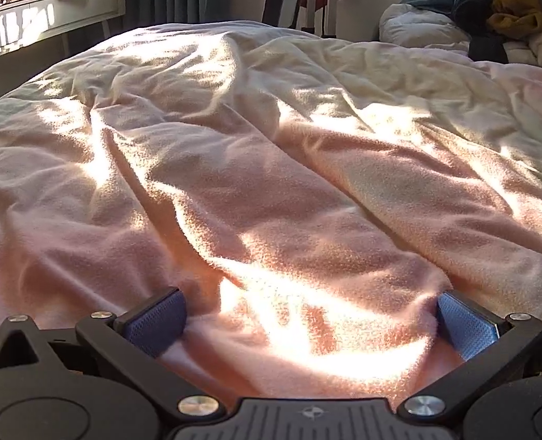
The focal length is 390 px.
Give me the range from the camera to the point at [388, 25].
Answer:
Roughly 98.9 cm from the viewpoint.
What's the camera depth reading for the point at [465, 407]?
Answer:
6.1 cm or so.
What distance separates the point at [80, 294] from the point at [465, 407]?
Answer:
The distance is about 14.0 cm.
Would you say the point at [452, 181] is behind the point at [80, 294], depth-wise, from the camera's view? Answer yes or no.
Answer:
yes
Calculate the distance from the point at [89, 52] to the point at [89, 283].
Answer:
Around 42.4 cm.
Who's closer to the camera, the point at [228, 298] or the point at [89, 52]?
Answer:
The point at [228, 298], by the look of it.
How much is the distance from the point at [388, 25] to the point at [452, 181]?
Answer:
Best guess: 96.2 cm.
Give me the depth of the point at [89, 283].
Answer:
About 14.9 cm.
